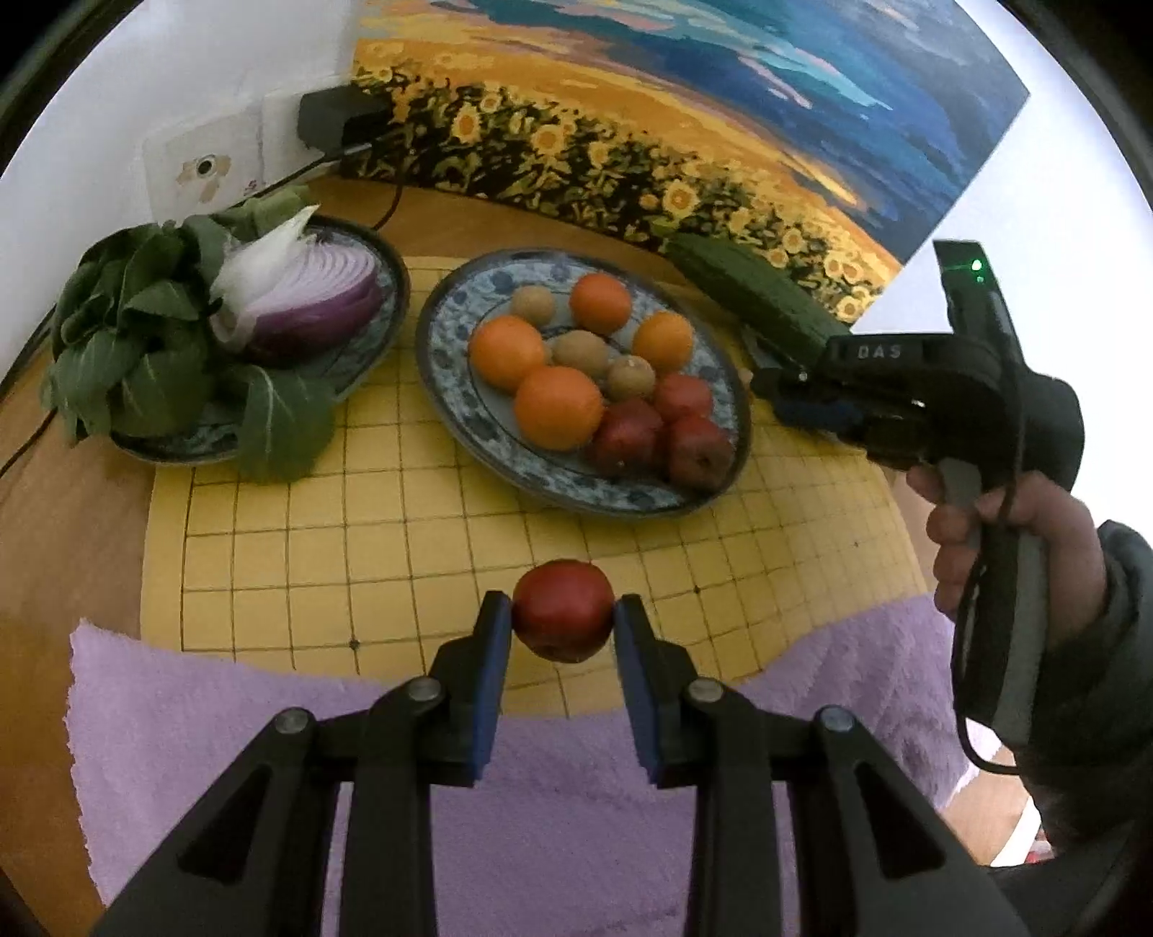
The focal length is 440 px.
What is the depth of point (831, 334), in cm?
25.6
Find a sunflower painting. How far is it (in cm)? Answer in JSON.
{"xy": [626, 115], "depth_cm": 22.7}
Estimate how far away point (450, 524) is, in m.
0.168
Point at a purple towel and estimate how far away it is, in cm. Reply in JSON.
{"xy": [562, 840], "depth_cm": 11.8}
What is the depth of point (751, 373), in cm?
27.4
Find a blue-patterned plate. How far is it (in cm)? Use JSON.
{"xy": [474, 294], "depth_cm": 21.6}
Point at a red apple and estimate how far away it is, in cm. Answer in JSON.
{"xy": [562, 603], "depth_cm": 11.6}
